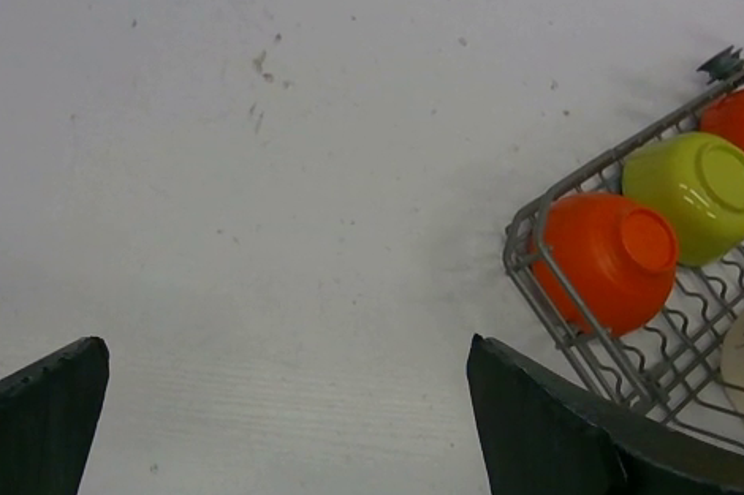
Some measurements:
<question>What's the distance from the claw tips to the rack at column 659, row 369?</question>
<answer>41.5 centimeters</answer>
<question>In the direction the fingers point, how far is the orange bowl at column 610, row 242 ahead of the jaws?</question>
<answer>21.3 centimeters</answer>
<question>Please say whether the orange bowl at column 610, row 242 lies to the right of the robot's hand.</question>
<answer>yep</answer>
